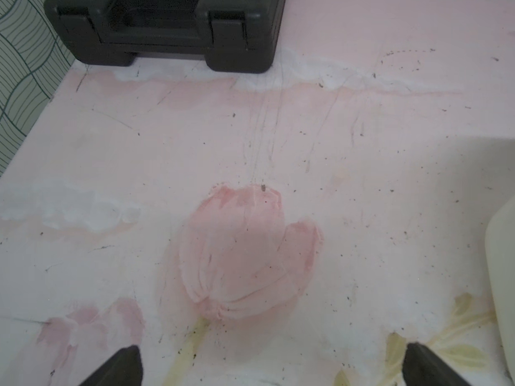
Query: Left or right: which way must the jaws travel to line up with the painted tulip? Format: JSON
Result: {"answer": "left"}
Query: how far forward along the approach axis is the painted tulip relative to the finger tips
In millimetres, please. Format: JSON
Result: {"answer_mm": 117}
